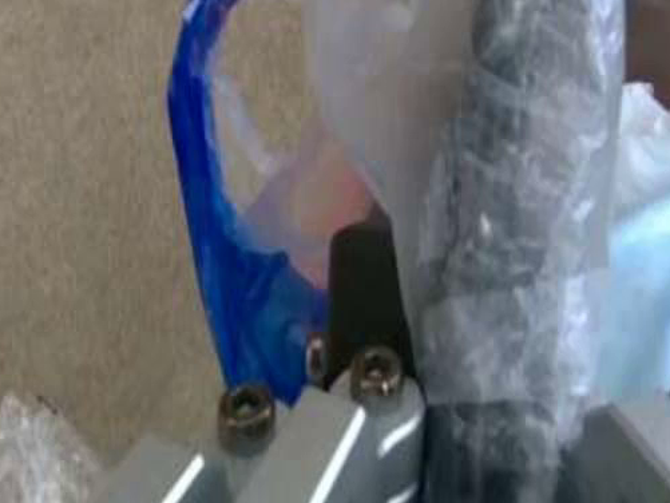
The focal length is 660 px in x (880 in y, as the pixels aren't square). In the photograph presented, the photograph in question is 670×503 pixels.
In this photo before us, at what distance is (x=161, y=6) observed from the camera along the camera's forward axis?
0.48 meters

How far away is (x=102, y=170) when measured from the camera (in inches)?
18.03

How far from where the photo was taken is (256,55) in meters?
0.50

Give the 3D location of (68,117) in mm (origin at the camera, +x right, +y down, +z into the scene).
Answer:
(-184, -70, 457)

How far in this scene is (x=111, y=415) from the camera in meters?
0.44

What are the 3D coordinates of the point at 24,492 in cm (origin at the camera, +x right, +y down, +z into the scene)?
(-18.1, 10.5, 39.2)

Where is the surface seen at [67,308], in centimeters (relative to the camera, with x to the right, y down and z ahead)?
(-17.8, 2.8, 44.4)

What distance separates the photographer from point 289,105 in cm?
49.8

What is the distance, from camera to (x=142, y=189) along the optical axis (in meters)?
0.46

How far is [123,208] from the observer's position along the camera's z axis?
1.503 feet

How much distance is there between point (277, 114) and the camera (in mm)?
492

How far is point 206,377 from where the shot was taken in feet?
1.50

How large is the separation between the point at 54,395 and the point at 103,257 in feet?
0.24
